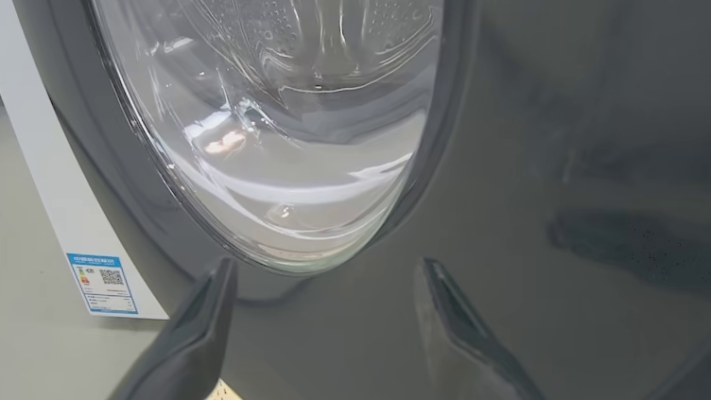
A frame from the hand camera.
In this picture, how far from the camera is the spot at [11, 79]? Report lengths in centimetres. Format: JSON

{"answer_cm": 39.0}

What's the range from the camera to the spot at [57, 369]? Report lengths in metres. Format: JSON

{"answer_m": 0.550}

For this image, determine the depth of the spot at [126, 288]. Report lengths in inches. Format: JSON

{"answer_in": 21.9}

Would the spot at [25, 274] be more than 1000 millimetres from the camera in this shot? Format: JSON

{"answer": false}

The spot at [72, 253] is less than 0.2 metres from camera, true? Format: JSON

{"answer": false}

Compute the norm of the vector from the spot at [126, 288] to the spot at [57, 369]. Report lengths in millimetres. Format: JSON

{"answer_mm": 135}

